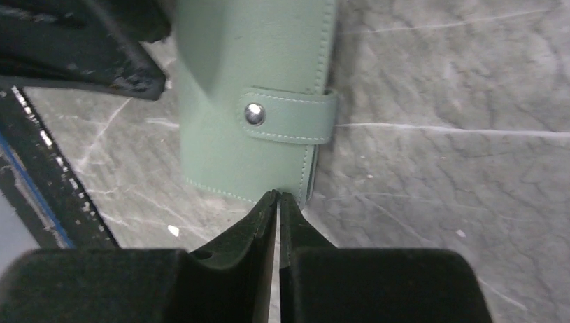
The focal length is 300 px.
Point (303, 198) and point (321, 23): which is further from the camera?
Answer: point (303, 198)
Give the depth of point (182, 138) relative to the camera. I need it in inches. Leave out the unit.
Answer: 6.4
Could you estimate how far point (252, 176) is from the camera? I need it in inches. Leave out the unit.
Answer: 6.0
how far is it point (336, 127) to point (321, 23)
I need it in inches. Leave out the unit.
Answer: 1.8
